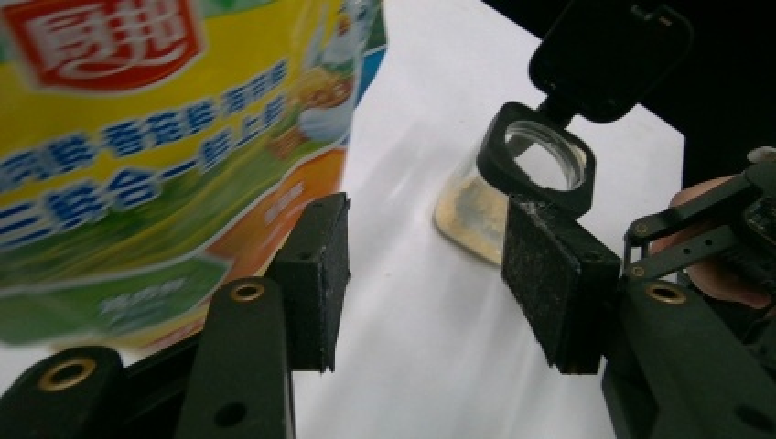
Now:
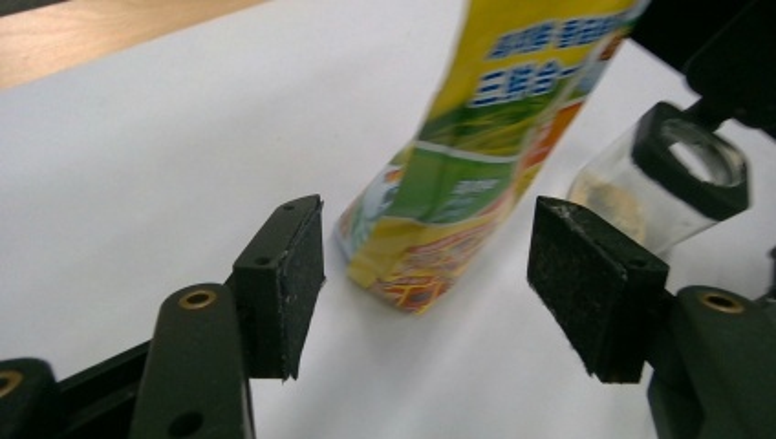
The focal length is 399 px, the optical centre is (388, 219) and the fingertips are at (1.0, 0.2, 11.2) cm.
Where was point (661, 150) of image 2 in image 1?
[502, 162]
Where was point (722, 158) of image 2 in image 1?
[572, 155]
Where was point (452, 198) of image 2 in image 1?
[116, 313]
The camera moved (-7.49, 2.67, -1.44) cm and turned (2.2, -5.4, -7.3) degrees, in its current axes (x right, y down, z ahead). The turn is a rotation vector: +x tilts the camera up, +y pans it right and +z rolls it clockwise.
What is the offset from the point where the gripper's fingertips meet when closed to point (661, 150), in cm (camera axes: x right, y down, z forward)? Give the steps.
In image 1: (502, 162)
Lens distortion: small
Corrected for the turn = (502, 162) rotated by (-2.2, 5.4, 7.3) degrees = (549, 194)
Shift in x = 549 - 661 = -112 px
Pixels from centre = 549 - 388 = 161 px
Depth = (focal length · move right - pixels from centre · move ahead) / shift = (399 · (-7.49) - 161 · (-1.44)) / (-112) = (-2988.51 - (-231.84)) / (-112) = -2756.67 / (-112) = 24.6 cm
Right of the camera ≈ 17.1 cm
Down from the camera ≈ -4.3 cm
Offset = (right, down, depth) - fingertips = (17.1, -4.3, 24.6) - (1.0, 0.2, 11.2) = (16.1, -4.5, 13.4) cm
Between the fingers? no
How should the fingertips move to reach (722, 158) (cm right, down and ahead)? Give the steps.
In image 1: (572, 155)
Lens distortion: small
Corrected for the turn = (572, 155) rotated by (-2.2, 5.4, 7.3) degrees = (625, 195)
Shift in x = 625 - 722 = -97 px
Pixels from centre = 625 - 388 = 237 px
Depth = (focal length · move right - pixels from centre · move ahead) / shift = (399 · (-7.49) - 237 · (-1.44)) / (-97) = (-2988.51 - (-341.28)) / (-97) = -2647.23 / (-97) = 27.3 cm
Right of the camera ≈ 23.1 cm
Down from the camera ≈ -4.3 cm
Offset = (right, down, depth) - fingertips = (23.1, -4.3, 27.3) - (1.0, 0.2, 11.2) = (22.1, -4.5, 16.1) cm
Between the fingers? no
